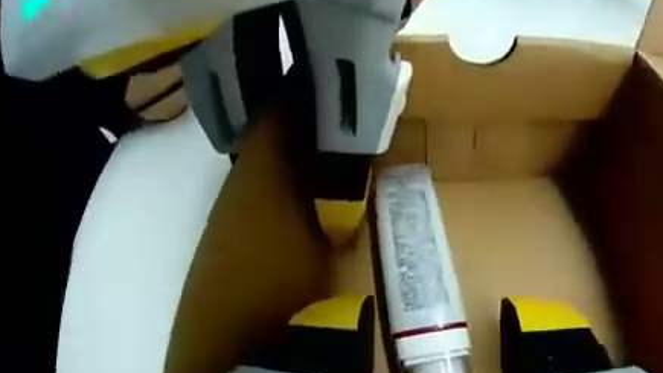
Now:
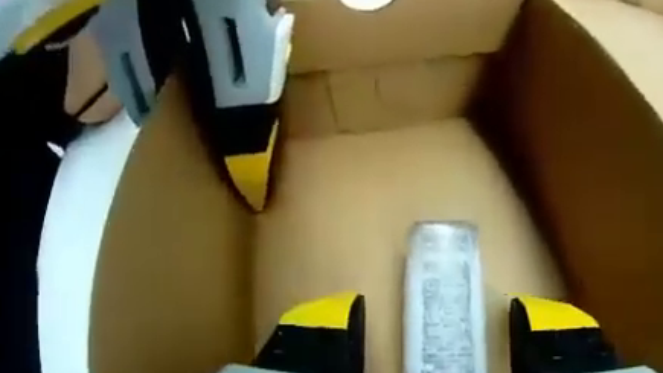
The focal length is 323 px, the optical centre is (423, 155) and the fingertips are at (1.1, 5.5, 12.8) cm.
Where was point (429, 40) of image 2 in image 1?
[533, 100]
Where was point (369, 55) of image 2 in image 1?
[472, 107]
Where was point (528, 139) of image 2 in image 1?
[615, 208]
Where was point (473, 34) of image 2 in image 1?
[577, 99]
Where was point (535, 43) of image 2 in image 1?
[632, 113]
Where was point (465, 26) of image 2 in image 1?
[571, 91]
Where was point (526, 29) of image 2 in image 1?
[626, 98]
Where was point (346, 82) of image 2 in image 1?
[445, 132]
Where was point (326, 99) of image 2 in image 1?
[422, 146]
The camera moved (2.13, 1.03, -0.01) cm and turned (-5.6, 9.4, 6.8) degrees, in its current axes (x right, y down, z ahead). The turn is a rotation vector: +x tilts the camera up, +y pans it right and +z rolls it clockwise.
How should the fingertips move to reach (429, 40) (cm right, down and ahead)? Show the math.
In image 1: (533, 100)
Lens distortion: too large to triangulate
Depth ≈ 14.6 cm
Right of the camera ≈ 0.3 cm
Down from the camera ≈ -5.4 cm
Offset = (right, down, depth) − fingertips = (0.3, -5.4, 14.6) − (1.1, 5.5, 12.8) = (-0.8, -10.9, 1.8) cm
Between the fingers? no
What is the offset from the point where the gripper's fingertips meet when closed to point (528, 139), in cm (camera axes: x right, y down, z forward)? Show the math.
In image 1: (615, 208)
Lens distortion: too large to triangulate
Depth ≈ 16.0 cm
Right of the camera ≈ 5.4 cm
Down from the camera ≈ -0.8 cm
Offset = (right, down, depth) − fingertips = (5.4, -0.8, 16.0) − (1.1, 5.5, 12.8) = (4.3, -6.3, 3.2) cm
Between the fingers? no
